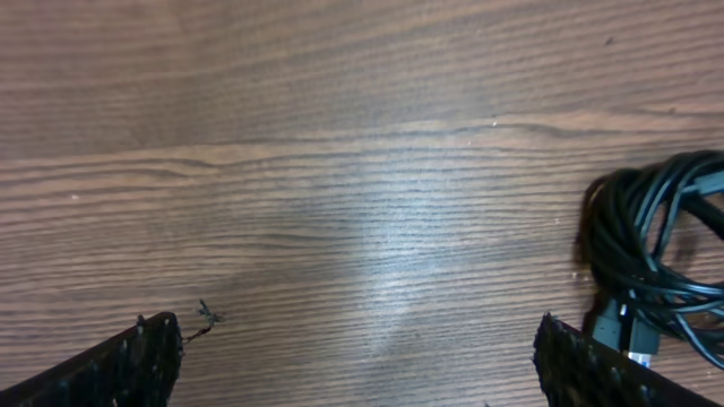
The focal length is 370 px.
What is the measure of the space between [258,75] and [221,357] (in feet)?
0.50

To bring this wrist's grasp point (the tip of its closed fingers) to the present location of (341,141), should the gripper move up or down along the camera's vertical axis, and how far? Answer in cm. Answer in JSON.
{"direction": "up", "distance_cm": 6.8}

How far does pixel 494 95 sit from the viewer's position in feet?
0.71

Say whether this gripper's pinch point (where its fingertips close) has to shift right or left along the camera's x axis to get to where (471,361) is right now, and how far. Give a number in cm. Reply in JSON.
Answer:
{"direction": "right", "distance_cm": 5.7}

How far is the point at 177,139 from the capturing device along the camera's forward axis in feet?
0.66

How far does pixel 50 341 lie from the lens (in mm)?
180

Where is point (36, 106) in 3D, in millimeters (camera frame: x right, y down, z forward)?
(-179, -53, 199)

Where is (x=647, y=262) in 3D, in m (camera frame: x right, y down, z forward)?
(0.131, 0.027, 0.168)

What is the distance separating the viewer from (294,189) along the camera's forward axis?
19.9cm

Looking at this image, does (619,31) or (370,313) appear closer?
(370,313)

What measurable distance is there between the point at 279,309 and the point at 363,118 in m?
0.11

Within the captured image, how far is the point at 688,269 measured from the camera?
0.20 metres

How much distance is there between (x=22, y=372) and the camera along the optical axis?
0.18 metres

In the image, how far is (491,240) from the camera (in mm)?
201

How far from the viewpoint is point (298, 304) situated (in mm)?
189

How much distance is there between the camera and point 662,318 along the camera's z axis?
0.571 ft

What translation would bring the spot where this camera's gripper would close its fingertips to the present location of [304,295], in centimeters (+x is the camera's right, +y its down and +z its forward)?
(-2.9, 1.4, 9.5)

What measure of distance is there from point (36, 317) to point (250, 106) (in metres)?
0.15

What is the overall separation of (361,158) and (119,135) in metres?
0.13

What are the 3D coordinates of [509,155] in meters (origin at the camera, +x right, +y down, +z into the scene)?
(0.084, -0.028, 0.209)

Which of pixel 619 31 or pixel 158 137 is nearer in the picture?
pixel 158 137

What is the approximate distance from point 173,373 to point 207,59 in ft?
0.58

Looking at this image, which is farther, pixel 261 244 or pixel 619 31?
pixel 619 31

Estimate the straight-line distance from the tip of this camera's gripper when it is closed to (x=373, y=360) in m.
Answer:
0.10

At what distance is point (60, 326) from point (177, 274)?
6.1 centimetres
